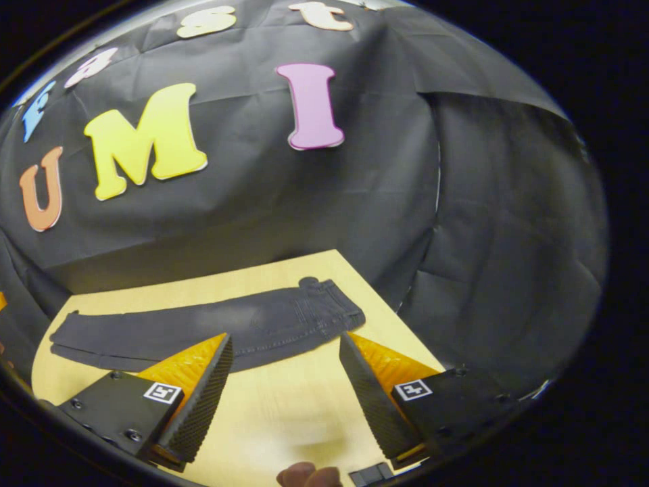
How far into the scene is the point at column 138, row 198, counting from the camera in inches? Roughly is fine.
13 inches
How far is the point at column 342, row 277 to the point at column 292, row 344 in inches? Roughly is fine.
10 inches
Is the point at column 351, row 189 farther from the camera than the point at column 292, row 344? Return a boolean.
true
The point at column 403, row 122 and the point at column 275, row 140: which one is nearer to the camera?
the point at column 275, row 140
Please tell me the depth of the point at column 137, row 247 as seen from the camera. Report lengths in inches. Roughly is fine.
16 inches
